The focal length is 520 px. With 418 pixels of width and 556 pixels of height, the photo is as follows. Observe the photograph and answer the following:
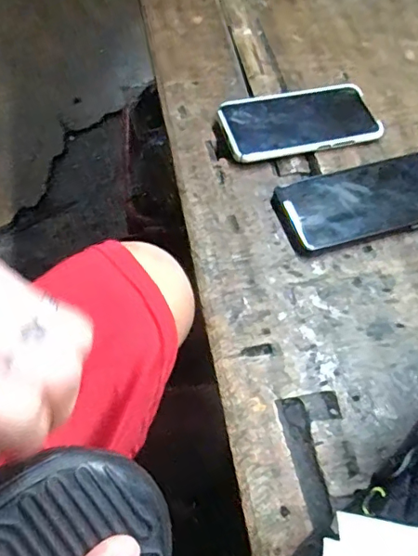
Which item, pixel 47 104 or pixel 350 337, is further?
pixel 47 104

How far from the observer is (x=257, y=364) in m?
0.409

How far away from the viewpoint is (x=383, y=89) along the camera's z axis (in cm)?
59.2

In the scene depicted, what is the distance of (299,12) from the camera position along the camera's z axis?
653 mm

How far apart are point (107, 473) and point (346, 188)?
37.9 cm

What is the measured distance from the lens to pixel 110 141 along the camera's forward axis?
4.809ft

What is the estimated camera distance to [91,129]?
1.493 m

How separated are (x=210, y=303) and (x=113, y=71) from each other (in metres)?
1.314

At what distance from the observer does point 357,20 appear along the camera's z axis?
65.0cm

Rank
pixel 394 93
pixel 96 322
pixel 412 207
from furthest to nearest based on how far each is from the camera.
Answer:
1. pixel 394 93
2. pixel 412 207
3. pixel 96 322

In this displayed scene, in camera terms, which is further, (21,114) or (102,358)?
(21,114)

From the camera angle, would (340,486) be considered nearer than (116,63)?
Yes

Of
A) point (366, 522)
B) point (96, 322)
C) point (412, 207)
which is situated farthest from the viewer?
point (412, 207)

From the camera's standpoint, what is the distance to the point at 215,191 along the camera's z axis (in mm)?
502

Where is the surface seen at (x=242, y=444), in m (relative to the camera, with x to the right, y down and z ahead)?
(0.025, 0.121, 0.374)

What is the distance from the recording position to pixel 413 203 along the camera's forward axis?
0.495 metres

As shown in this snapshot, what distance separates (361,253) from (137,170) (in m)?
0.600

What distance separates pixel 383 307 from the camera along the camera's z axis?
441 mm

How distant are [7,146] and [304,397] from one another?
141.5 centimetres

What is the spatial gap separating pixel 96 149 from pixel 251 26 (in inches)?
35.38

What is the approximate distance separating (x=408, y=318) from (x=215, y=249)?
0.175 m

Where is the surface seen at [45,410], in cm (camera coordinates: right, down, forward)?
(-5.2, 4.2, 16.4)

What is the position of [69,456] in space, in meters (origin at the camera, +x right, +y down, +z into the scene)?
(-0.053, 0.067, 0.193)
